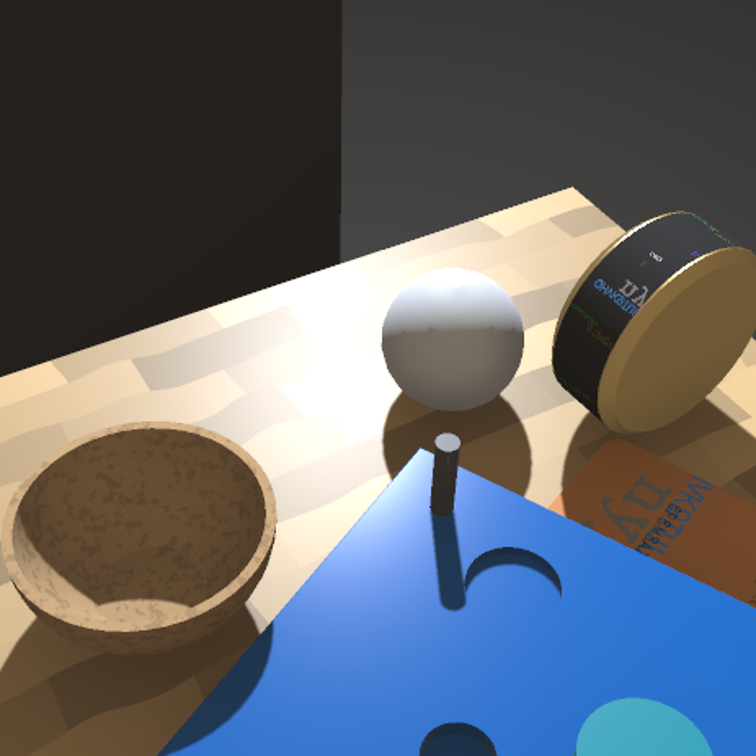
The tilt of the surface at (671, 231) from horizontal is 0 deg.
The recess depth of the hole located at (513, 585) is 4 mm.
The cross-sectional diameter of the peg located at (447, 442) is 9 mm.
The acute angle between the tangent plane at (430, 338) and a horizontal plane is 51 deg.
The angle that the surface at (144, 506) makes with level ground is 49 deg.
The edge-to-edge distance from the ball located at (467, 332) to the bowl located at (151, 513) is 78 mm.
